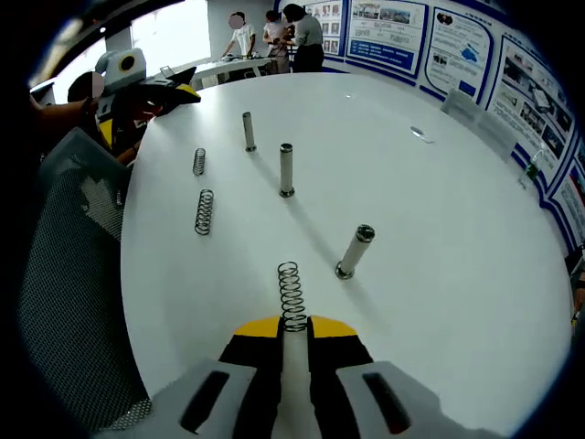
Question: Taking the spot at pixel 304,391 as the reference, how far behind it is the spot at pixel 278,185 in depth?
Answer: approx. 4.6 inches

Question: What depth does the camera see the spot at pixel 218,139 at?
Answer: approx. 11.2 inches

Question: Roughly how far is the spot at pixel 304,391 from the table @ 439,210 in the actual scene?
Answer: approx. 9.8 inches

